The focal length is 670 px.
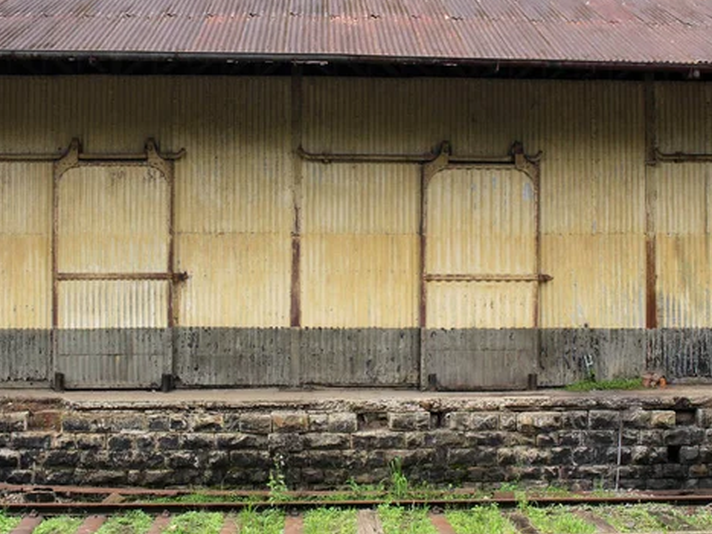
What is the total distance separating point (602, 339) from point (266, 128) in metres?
5.16

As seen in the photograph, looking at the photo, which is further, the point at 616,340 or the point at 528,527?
the point at 616,340

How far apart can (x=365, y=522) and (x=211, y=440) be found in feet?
6.82

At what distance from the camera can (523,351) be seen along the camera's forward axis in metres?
8.64

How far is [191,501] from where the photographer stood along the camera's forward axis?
756 centimetres

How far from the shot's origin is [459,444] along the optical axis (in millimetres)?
7901

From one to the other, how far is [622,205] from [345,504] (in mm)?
5171

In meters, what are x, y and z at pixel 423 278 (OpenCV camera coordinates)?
(0.86, 0.15, 8.61)

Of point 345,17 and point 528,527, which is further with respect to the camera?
point 345,17

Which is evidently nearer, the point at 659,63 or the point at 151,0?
the point at 659,63

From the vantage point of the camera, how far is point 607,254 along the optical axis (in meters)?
8.72

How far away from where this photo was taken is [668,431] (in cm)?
792

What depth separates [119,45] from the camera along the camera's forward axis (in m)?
7.87

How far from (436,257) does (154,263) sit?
141 inches

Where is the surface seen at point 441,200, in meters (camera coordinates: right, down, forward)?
(1.10, -0.85, 8.67)

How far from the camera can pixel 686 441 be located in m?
7.92

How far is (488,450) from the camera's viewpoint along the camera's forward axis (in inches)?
311

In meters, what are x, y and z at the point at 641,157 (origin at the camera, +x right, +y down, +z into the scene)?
(3.75, -1.43, 8.78)

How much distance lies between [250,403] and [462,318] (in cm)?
287

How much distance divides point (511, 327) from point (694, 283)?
99.2 inches

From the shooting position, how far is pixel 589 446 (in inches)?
312
